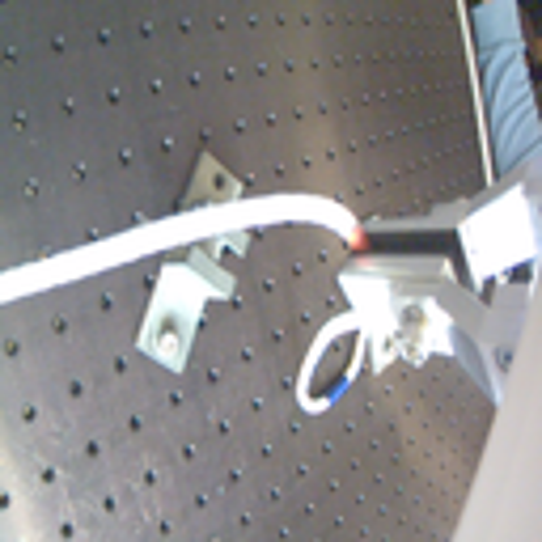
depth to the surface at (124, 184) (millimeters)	216
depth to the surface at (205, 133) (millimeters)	249
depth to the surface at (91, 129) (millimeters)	204
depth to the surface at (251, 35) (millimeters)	266
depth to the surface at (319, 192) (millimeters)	301
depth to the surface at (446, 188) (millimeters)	412
